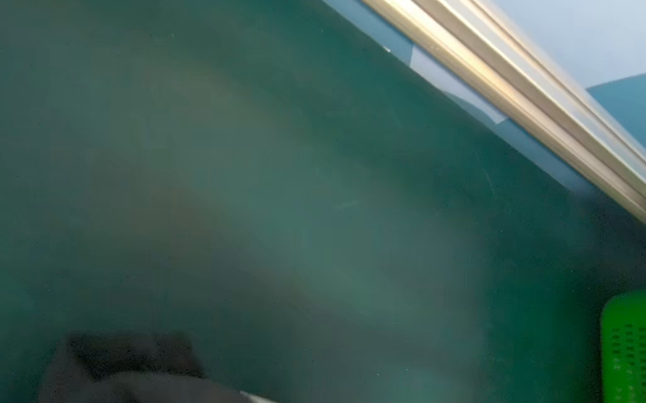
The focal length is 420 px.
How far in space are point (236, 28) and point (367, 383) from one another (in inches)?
9.57

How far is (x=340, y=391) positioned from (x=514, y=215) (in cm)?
25.1

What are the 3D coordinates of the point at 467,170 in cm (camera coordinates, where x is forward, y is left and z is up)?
(40.5, -12.1, 2.3)

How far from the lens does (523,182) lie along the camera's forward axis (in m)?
0.457

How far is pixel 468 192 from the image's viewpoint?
402 mm

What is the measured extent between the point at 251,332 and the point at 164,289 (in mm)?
61

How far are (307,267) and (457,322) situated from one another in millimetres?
156

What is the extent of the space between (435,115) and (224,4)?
201 millimetres

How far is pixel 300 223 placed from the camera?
0.286 m

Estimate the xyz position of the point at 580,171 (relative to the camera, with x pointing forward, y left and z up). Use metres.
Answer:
(0.393, -0.204, 0.020)

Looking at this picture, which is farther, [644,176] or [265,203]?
[644,176]

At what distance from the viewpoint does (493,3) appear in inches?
12.21

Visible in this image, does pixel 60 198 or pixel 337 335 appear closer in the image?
pixel 60 198

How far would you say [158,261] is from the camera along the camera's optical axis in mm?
221

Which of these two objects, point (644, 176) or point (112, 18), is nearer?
point (112, 18)

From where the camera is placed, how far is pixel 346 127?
325 millimetres

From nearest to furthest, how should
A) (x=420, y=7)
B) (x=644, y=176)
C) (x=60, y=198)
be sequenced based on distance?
(x=60, y=198) < (x=420, y=7) < (x=644, y=176)

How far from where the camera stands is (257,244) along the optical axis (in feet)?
0.860

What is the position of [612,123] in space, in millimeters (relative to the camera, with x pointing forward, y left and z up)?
(388, -221, 55)

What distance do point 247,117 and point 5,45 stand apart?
0.136 metres

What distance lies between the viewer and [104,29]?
224 millimetres

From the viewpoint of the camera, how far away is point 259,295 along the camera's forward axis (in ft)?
0.845

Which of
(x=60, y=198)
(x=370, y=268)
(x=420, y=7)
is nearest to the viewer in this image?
(x=60, y=198)
